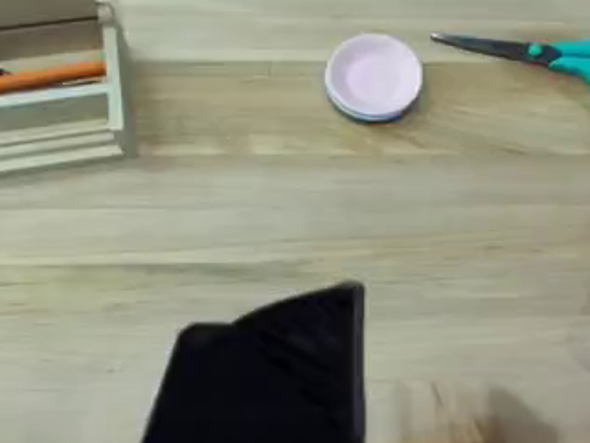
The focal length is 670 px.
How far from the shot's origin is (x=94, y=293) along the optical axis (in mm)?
505

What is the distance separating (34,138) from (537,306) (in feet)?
1.354

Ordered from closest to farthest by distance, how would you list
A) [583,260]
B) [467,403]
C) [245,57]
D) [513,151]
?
[467,403], [583,260], [513,151], [245,57]

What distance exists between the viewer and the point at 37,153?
55.1cm

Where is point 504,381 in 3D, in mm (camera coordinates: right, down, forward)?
(150, 114, 462)

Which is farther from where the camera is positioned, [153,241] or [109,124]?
[109,124]

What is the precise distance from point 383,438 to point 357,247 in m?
0.143

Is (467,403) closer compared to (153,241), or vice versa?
(467,403)

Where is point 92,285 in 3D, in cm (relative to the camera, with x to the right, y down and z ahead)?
(-14.6, 4.8, 50.8)

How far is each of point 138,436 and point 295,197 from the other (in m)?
0.207

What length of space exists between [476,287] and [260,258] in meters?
0.165

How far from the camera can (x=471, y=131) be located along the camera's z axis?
549mm

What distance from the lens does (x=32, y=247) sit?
523 mm

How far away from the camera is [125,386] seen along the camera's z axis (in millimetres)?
475

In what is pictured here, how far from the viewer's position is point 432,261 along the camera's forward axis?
502 mm

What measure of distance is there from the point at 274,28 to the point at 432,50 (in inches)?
5.53

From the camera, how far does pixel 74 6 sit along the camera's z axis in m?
0.547

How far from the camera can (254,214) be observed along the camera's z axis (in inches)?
20.71

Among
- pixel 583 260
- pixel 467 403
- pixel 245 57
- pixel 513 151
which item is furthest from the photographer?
pixel 245 57

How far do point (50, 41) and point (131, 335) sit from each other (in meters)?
0.254

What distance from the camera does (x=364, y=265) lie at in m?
0.503

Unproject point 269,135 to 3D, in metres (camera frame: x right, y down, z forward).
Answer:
(-0.020, -0.070, 0.555)

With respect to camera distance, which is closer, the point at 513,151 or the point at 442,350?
the point at 442,350
